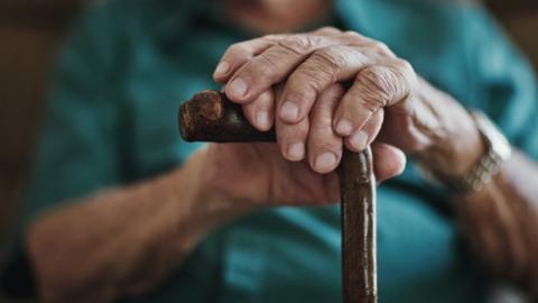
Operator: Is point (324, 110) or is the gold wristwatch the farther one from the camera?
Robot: The gold wristwatch.
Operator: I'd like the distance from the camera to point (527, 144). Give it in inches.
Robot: 38.5 inches.
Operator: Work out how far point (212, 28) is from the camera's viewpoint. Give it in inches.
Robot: 39.9 inches.
